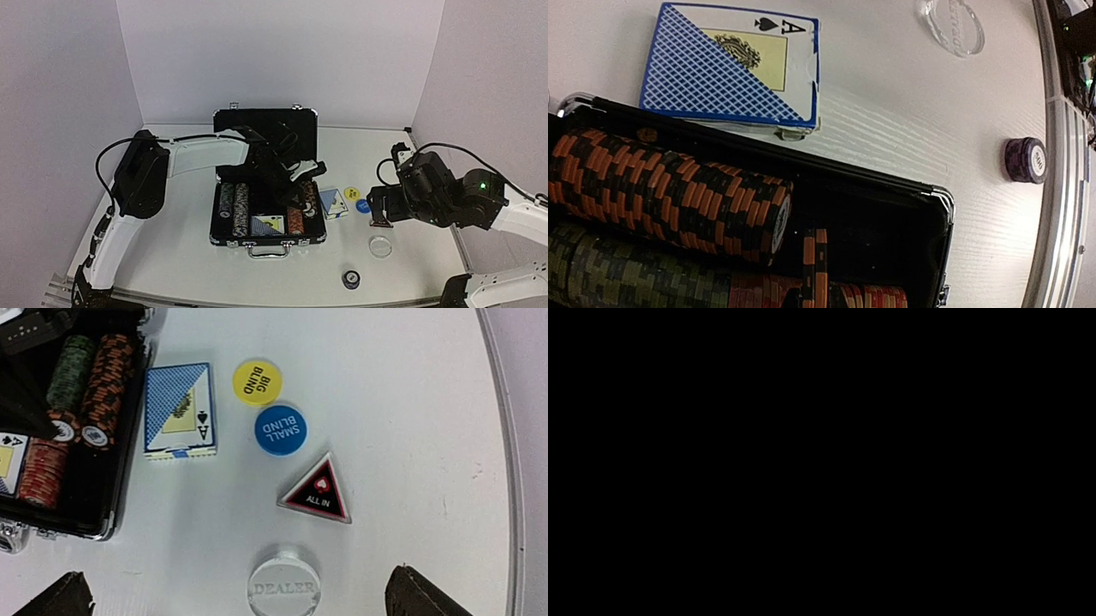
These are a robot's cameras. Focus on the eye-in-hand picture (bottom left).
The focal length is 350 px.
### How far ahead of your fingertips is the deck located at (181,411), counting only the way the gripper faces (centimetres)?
22.9 cm

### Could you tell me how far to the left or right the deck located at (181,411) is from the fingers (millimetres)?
left: 50 mm

